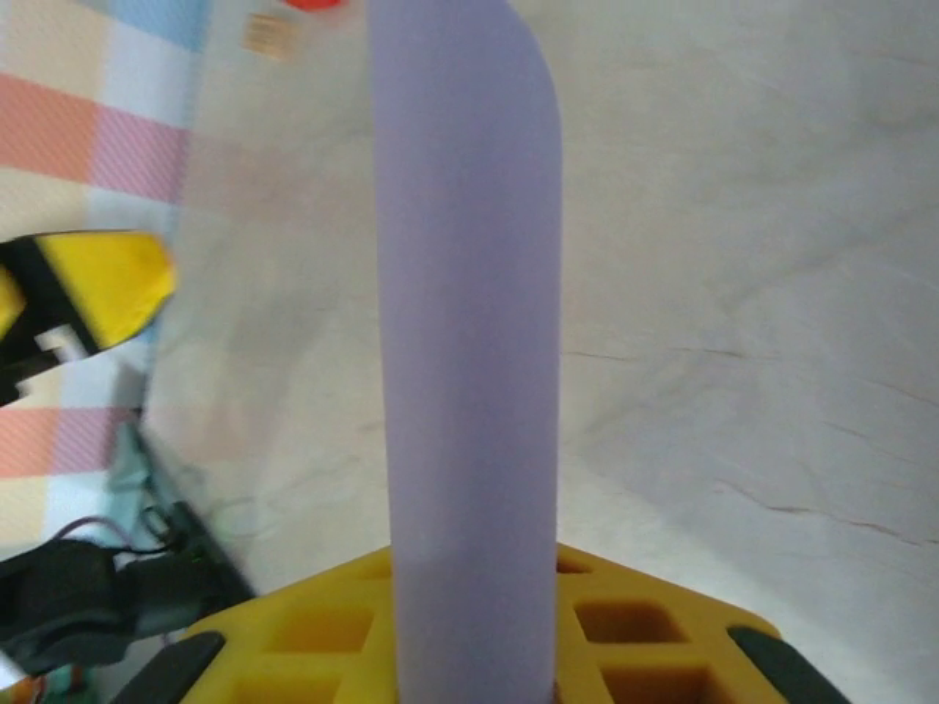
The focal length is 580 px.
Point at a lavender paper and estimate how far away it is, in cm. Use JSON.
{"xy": [467, 125], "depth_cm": 4.5}
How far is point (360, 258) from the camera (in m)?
0.37
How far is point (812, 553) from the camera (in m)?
0.18
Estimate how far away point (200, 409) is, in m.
0.55
